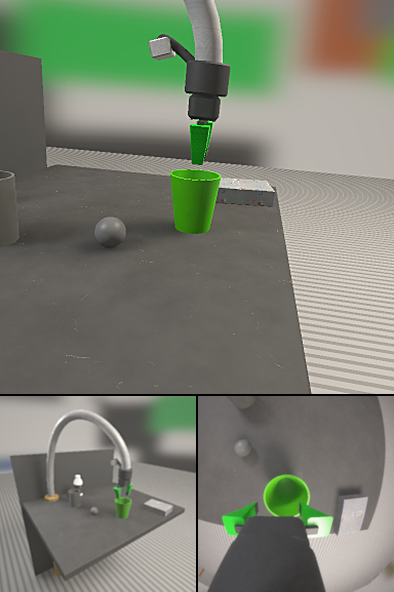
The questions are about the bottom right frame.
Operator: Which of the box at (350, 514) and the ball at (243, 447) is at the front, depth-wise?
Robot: ball
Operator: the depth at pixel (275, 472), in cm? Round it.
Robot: 25
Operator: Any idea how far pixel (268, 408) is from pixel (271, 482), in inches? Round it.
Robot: 9
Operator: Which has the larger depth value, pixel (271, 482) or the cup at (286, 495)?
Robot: cup at (286, 495)
